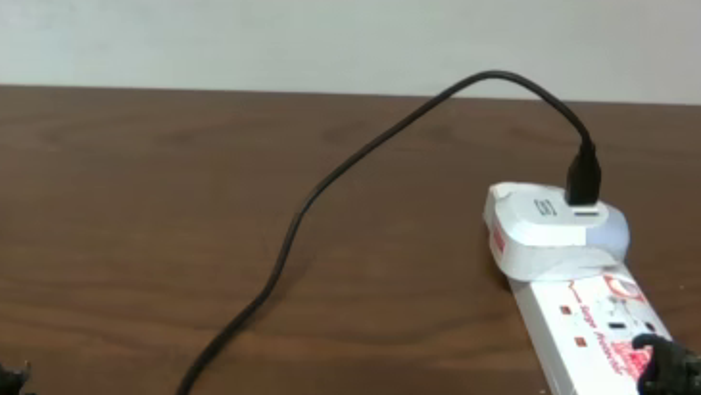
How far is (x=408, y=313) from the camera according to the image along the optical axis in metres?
0.35

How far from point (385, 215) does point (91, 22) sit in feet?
1.15

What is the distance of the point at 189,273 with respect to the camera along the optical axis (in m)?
0.37

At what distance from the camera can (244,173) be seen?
1.548 feet

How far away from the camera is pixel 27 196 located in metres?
0.43

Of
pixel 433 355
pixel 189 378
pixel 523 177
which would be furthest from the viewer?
pixel 523 177

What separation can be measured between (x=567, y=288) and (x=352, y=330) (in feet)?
0.39

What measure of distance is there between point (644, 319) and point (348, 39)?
14.60 inches

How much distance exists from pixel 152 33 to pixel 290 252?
306 mm

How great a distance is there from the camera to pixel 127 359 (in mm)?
314

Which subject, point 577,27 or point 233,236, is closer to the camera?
point 233,236

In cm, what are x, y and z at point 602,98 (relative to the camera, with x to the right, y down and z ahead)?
(25.3, -10.0, 64.3)

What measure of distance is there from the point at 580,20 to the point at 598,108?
86mm

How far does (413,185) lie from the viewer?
18.36 inches

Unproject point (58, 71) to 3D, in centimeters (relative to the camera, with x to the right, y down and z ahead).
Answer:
(-28.9, -12.5, 59.5)

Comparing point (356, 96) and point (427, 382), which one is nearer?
point (427, 382)

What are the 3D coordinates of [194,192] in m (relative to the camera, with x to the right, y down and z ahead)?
(-0.114, -0.004, 0.449)

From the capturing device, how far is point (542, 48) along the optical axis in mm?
609

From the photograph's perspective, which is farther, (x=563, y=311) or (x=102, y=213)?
(x=102, y=213)

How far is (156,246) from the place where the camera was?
39.4 centimetres

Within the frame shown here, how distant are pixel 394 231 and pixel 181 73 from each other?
0.30 meters

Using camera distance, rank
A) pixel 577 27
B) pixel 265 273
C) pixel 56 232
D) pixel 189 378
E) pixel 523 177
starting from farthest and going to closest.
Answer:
pixel 577 27
pixel 523 177
pixel 56 232
pixel 265 273
pixel 189 378

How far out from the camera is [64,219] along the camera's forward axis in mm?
414
